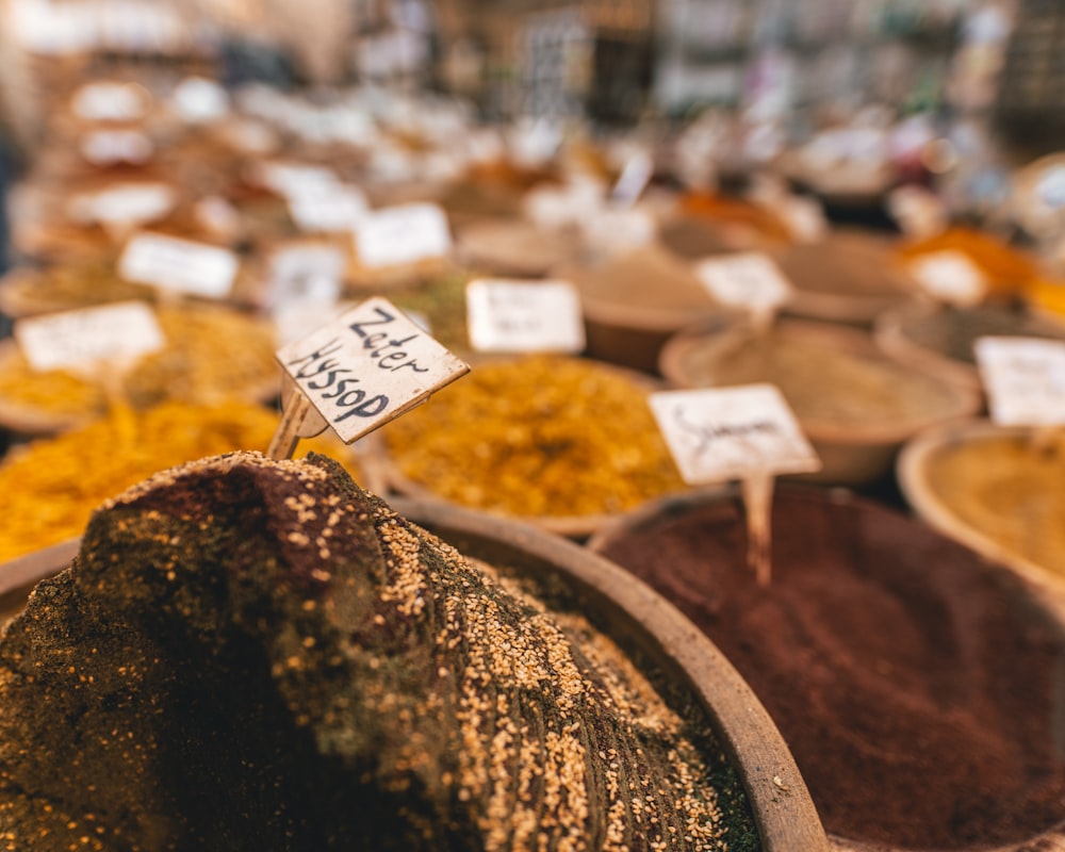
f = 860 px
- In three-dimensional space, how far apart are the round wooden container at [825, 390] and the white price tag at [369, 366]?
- About 691mm.
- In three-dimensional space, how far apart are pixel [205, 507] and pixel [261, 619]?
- About 72mm.
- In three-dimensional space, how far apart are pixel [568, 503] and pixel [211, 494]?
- About 394mm.
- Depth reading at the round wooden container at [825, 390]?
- About 1074mm.
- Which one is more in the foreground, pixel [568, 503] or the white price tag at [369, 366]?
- The white price tag at [369, 366].
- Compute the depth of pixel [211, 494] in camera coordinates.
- About 480mm.
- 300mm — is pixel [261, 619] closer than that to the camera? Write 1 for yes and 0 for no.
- 0
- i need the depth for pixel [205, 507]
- About 476mm.
